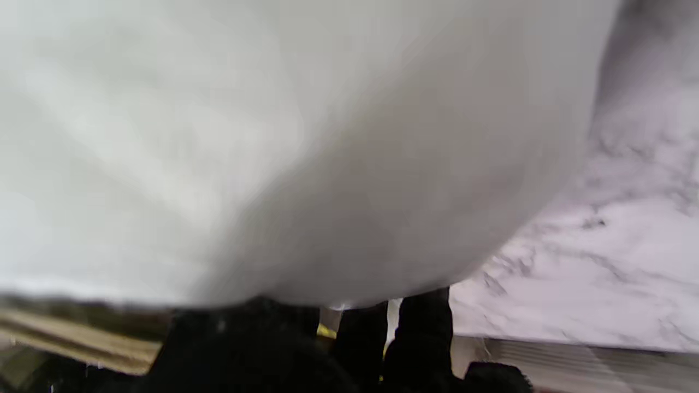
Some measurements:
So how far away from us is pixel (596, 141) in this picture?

~127 millimeters

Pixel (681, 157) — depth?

~124 millimeters

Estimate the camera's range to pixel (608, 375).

~353 millimeters

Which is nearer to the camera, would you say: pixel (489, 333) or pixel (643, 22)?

pixel (643, 22)

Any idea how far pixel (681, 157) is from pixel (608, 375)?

~365 millimeters

